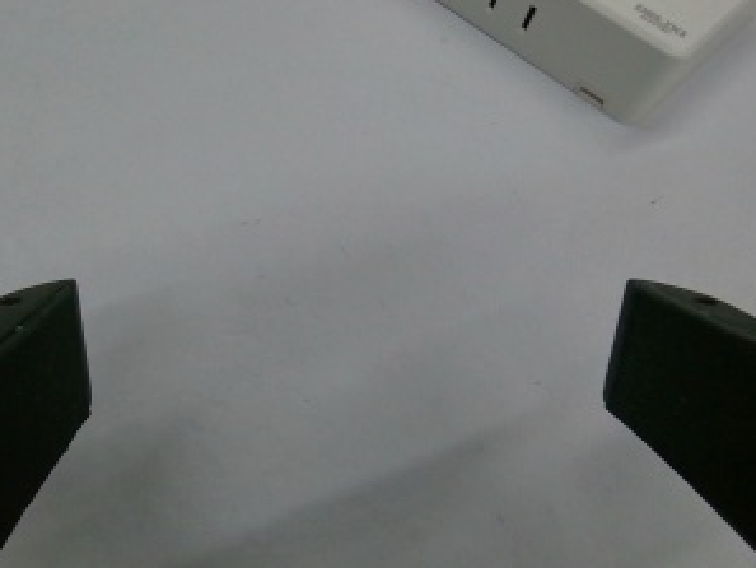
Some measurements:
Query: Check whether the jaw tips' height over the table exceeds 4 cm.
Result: Nope.
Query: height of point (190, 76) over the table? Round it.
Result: 0 cm.
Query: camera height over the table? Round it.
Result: 11 cm.
